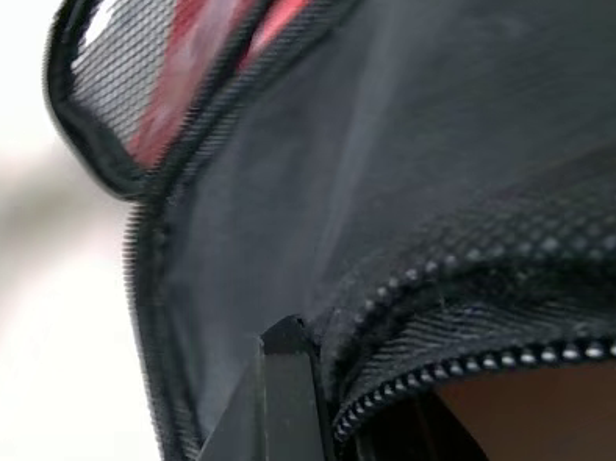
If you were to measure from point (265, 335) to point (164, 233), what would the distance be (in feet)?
0.27

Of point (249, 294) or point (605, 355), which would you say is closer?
point (605, 355)

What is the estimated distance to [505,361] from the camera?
0.06 meters

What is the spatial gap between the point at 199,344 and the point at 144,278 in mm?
34

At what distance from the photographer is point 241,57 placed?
16.9cm

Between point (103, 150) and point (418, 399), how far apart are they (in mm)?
173

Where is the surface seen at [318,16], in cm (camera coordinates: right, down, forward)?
(0.2, -5.2, 15.5)

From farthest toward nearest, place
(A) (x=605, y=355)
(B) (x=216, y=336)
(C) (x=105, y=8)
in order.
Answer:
(C) (x=105, y=8)
(B) (x=216, y=336)
(A) (x=605, y=355)

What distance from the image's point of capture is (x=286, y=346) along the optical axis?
3.14 inches

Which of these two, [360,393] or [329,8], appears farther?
[329,8]

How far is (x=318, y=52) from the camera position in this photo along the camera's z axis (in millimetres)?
153

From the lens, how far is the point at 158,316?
5.73 inches

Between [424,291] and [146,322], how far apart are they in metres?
0.10

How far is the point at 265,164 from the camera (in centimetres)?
15.1

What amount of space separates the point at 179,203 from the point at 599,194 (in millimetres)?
114

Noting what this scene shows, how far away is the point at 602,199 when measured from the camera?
68mm

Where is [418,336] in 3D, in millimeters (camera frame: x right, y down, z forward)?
(12, 12, 68)

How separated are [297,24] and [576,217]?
10.9 cm

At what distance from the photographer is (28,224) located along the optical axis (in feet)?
0.94

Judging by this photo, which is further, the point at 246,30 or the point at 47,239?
the point at 47,239

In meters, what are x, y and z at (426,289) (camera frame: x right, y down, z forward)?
(0.013, 0.006, 0.067)

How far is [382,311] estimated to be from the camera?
70 mm

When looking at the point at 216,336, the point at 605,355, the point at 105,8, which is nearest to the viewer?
the point at 605,355
